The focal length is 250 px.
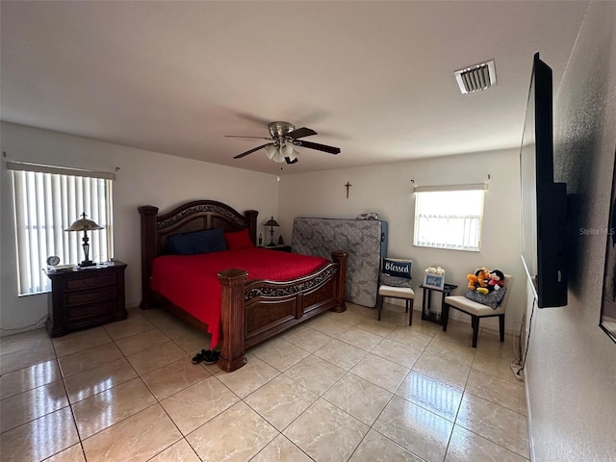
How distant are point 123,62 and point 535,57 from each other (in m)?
2.06

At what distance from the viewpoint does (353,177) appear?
14.7ft

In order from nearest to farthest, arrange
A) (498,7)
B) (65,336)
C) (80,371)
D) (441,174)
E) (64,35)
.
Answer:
(498,7)
(64,35)
(80,371)
(65,336)
(441,174)

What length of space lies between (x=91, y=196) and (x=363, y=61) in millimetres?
3733

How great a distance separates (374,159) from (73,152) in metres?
4.00

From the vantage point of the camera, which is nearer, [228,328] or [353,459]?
[353,459]

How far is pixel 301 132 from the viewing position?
217 centimetres

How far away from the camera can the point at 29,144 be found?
2.81 m

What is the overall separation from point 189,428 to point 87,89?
2525 millimetres

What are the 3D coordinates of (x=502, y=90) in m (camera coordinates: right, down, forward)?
(1.33, -0.96, 1.71)

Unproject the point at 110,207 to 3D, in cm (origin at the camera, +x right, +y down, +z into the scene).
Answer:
(-273, -33, 345)

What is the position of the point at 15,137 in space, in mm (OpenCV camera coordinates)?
(-3189, -1024, 2729)

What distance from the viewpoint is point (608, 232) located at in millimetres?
618

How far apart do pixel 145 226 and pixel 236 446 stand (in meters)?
3.14

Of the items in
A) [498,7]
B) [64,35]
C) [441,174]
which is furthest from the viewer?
[441,174]

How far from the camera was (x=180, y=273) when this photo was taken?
3012 mm

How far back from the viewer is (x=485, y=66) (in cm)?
146

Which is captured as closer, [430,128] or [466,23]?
[466,23]

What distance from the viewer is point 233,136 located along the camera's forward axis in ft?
9.14

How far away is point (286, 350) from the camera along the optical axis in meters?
2.68

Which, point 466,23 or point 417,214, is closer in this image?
point 466,23

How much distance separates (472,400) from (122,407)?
106 inches

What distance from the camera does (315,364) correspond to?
2.45 m
